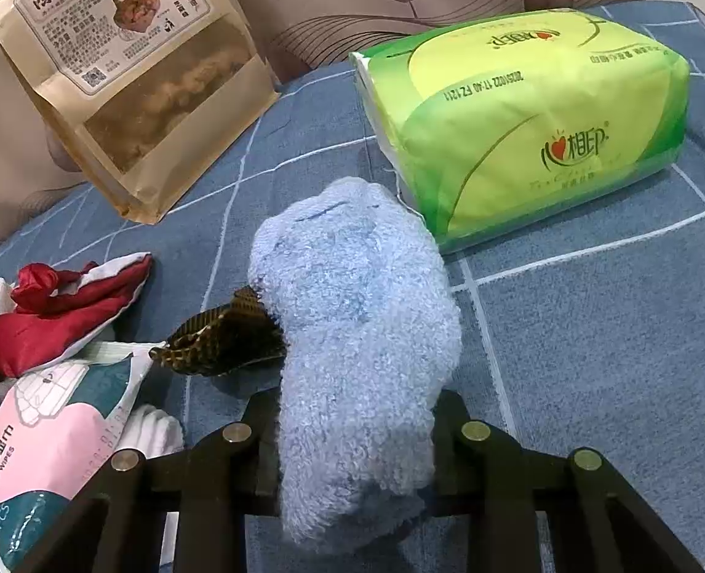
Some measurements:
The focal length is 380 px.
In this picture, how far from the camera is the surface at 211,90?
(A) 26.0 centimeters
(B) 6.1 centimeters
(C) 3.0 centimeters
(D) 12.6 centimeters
A
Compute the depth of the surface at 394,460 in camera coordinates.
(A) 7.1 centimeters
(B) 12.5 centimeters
A
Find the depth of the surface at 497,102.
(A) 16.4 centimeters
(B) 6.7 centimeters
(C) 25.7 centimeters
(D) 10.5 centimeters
D
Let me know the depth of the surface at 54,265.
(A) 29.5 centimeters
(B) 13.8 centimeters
A
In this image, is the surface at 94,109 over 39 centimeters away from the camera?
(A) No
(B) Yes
A
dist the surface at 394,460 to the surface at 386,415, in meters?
0.010 meters
